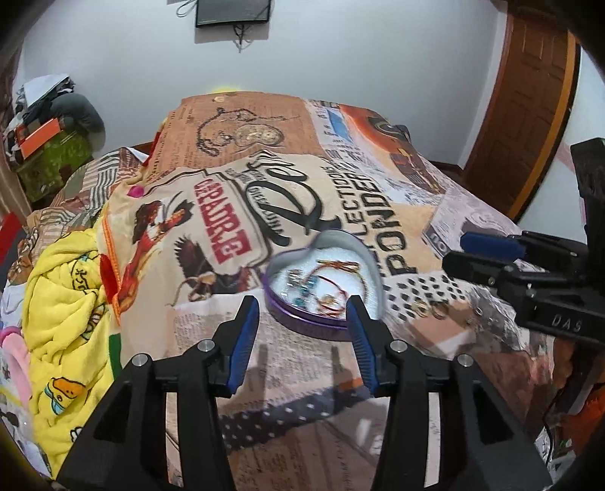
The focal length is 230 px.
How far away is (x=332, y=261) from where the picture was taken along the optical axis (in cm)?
20.7

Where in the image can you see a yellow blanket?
[64,302]

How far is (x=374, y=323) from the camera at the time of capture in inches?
3.69

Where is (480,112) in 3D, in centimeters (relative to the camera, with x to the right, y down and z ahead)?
(161.7, -120.0, 139.8)

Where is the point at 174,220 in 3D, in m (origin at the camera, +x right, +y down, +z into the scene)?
(-0.171, -0.031, 0.273)

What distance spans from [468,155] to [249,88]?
1.994 metres

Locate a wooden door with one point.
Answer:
(529, 125)

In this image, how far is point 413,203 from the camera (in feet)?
1.049

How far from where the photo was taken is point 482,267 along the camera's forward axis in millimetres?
110

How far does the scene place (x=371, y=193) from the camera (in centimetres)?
30.7

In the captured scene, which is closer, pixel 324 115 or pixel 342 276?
pixel 342 276

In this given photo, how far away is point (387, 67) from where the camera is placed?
44.77 inches

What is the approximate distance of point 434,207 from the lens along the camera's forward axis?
0.321 metres

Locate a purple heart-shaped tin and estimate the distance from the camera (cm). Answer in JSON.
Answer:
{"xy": [373, 274], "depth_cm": 19.6}

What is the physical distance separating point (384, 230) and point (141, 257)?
12.42 inches

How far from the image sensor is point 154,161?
0.406 metres

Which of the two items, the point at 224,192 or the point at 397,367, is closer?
the point at 397,367

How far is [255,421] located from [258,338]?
0.068 metres

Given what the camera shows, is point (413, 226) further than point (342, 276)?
Yes

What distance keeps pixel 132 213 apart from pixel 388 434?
43.2 centimetres
